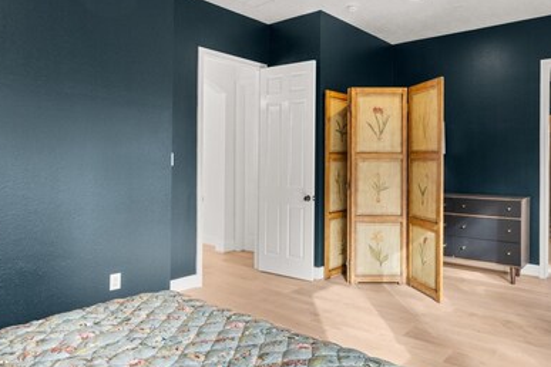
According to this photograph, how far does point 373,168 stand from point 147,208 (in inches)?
88.6

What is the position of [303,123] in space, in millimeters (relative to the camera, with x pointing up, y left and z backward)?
(678, -338, -4433)

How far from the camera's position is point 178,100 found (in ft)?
13.5

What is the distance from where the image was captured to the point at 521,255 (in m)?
3.89

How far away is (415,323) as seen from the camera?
10.2ft

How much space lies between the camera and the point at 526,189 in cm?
422

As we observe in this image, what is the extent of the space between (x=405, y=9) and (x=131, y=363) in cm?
405

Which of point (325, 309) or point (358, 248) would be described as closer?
point (325, 309)

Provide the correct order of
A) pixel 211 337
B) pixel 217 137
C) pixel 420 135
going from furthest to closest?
pixel 217 137 → pixel 420 135 → pixel 211 337

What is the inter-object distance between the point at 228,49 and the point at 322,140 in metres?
1.42

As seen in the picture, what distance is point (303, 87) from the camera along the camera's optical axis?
441 cm

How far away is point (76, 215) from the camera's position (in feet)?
10.1

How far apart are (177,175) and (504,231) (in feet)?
11.3

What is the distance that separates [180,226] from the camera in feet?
13.9

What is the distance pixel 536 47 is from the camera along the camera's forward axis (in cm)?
406

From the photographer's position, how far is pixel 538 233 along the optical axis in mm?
4135

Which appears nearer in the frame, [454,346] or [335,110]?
[454,346]

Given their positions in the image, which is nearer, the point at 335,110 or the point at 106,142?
the point at 106,142

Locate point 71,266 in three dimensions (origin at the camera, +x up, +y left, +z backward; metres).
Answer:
(-0.56, 1.36, -3.08)

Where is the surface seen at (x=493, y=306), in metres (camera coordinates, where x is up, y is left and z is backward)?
(-1.10, -1.94, -3.36)

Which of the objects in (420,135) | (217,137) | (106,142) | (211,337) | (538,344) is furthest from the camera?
(217,137)

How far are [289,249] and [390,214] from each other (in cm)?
121

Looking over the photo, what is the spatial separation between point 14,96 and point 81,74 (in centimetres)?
43
